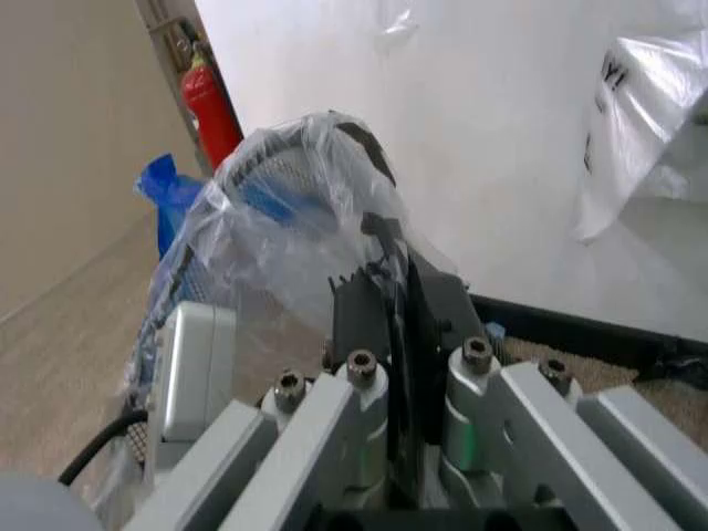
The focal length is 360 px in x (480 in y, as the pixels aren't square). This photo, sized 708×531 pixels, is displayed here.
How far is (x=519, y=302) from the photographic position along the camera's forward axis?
0.552 meters

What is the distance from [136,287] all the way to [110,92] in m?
1.022

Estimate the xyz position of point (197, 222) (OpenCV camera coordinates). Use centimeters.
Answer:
(-8.9, -2.1, 21.3)

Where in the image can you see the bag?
(278, 231)

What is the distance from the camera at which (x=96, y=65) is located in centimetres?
192.2

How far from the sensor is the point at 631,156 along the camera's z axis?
12.54 inches

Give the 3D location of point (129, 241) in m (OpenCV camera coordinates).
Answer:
(-1.192, -0.114, 1.966)

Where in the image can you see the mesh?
(282,165)

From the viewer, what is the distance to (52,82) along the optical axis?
5.869 feet

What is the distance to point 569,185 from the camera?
1.404 feet

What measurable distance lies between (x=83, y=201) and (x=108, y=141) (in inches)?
11.26

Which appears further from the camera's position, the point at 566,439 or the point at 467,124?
the point at 467,124

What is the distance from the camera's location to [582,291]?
47.8cm

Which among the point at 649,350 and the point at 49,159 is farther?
the point at 49,159

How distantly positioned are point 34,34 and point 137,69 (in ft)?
1.485

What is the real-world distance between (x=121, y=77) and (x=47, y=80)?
33.7 centimetres

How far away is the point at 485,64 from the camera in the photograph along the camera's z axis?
42.8 cm

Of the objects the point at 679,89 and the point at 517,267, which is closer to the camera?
the point at 679,89

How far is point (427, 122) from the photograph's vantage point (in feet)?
1.682

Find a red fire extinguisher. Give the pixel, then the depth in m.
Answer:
(215,104), 0.865 m
